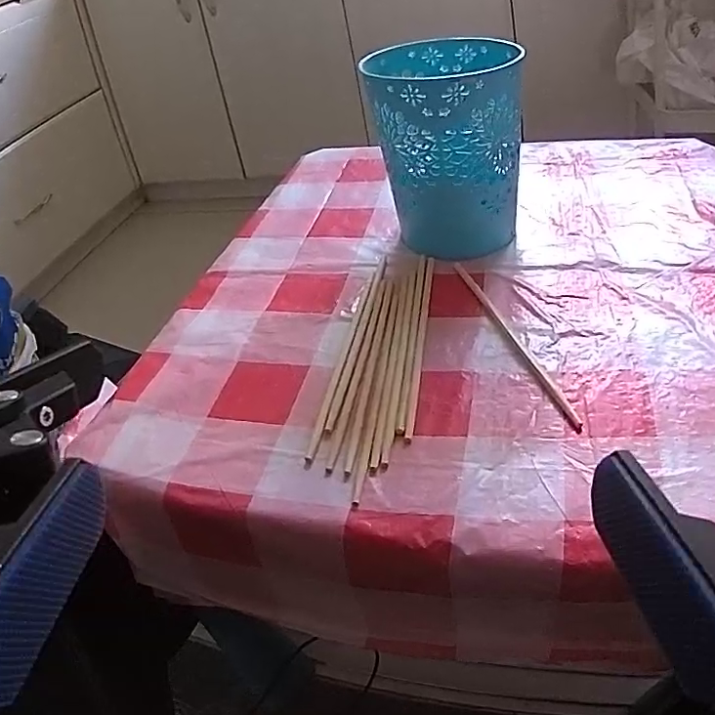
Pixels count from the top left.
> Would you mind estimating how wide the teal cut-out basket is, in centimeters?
The teal cut-out basket has a width of 11 centimeters.
